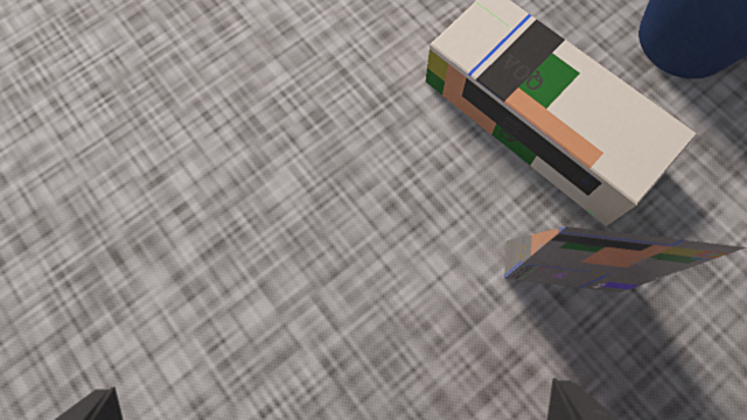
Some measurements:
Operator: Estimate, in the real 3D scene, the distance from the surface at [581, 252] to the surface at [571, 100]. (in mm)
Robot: 89
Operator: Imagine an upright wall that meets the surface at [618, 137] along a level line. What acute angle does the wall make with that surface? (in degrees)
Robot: 90
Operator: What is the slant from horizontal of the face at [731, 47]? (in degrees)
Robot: 83
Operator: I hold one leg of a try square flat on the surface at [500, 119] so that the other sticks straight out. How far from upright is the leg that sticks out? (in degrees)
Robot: 90
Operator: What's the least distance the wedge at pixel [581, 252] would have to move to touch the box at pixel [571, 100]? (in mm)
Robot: 14
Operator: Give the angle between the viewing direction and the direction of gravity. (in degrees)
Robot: 18
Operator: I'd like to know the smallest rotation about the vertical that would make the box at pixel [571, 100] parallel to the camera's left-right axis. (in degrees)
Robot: 44
